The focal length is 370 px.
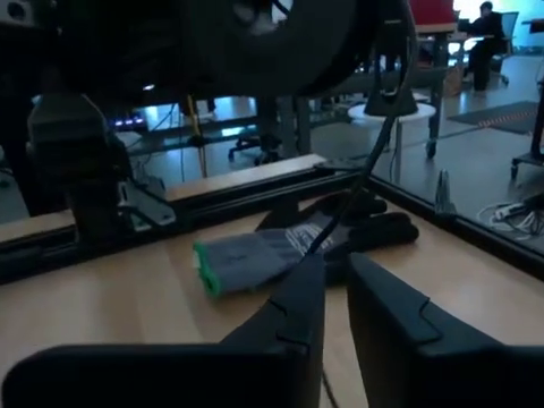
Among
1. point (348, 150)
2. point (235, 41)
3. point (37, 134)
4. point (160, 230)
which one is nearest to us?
point (235, 41)

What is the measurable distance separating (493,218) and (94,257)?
2.059m

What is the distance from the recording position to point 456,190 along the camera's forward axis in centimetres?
229.1

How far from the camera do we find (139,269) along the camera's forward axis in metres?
0.420

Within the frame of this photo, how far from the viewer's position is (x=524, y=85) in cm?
414.5

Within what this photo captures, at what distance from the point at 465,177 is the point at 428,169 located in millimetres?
276

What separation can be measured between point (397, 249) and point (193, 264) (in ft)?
0.749

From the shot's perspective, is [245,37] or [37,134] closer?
[245,37]

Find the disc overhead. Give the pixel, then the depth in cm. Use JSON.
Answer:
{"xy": [287, 45], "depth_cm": 12.8}

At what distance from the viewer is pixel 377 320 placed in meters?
0.081

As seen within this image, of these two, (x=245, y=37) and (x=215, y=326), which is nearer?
(x=245, y=37)

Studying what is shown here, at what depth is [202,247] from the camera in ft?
1.230

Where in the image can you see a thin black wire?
(374, 156)

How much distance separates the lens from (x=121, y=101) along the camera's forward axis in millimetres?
179

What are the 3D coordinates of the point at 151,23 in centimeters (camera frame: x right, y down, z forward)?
(-5.3, -8.0, 16.6)

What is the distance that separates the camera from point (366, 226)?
1.341 feet

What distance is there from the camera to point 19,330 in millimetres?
350

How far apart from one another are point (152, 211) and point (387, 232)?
0.295 meters

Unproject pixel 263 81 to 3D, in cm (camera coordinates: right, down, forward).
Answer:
(-0.3, -4.6, 13.7)
